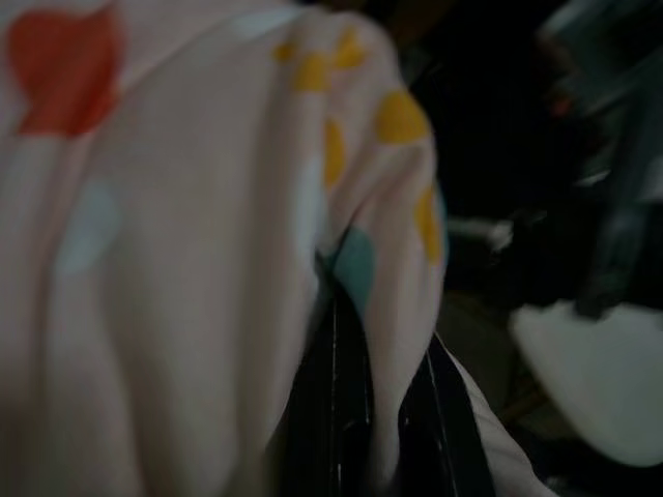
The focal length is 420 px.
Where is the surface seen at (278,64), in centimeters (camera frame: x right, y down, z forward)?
(-1.4, -4.3, 9.9)

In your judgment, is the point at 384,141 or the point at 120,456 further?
the point at 384,141

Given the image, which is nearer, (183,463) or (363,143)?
(183,463)

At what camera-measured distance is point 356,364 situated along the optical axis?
2.74 inches

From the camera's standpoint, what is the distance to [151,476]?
65 millimetres

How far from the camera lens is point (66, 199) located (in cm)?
8.1

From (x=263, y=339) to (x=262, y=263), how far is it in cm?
1.4

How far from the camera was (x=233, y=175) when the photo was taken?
0.275 ft

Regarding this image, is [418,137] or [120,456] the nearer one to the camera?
[120,456]

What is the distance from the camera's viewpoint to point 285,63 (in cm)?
9.9

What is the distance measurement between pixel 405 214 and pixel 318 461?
0.149 ft

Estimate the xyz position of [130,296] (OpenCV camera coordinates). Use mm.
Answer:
(-35, 8, 71)

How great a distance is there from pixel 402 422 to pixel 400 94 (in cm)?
7.6

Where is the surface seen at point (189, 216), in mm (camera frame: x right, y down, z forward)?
(-27, -5, 77)

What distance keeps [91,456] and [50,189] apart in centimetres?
5.0

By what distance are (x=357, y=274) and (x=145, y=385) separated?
0.130 feet

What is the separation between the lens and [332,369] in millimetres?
69

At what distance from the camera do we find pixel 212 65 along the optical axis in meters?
0.098

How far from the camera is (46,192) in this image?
0.081 meters

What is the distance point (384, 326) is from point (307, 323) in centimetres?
1.4

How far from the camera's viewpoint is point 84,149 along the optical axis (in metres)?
0.085
